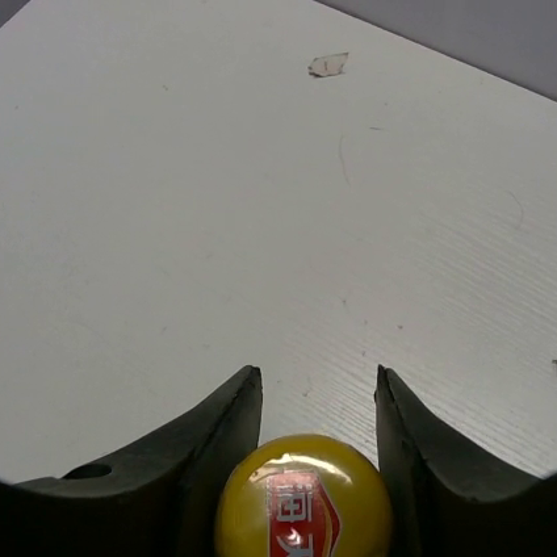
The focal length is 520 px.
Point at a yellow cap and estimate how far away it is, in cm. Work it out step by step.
Position in the image: (304, 526)
Edge pixels: (217, 520), (389, 542)
Apparent span = √((389 − 217)² + (542 − 520)²) = 173 px
True span ≈ 3.1 cm
Depth = focal length × true span / apparent span = 520 × 3.1 / 173 = 9.3 cm
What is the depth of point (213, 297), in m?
0.316
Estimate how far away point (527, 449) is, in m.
0.269
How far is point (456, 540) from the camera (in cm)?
4.9
